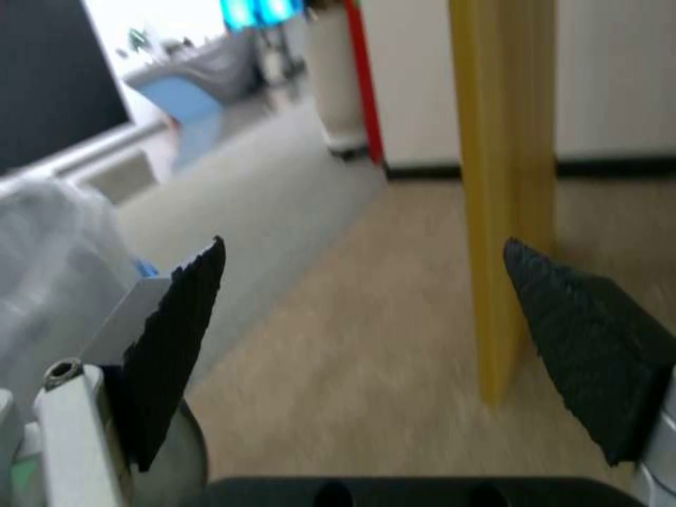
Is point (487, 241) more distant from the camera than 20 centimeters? yes
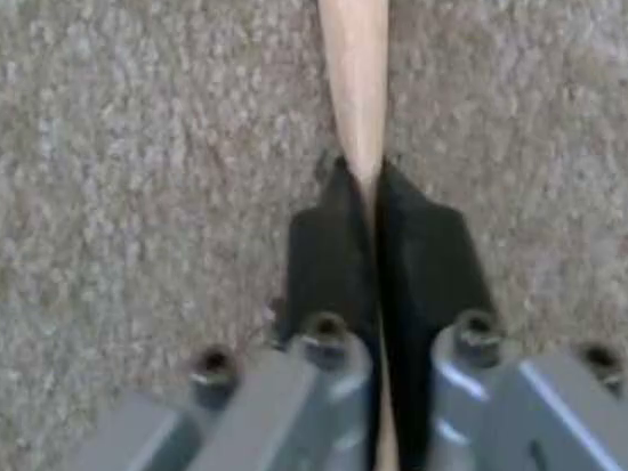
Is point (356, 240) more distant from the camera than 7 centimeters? yes
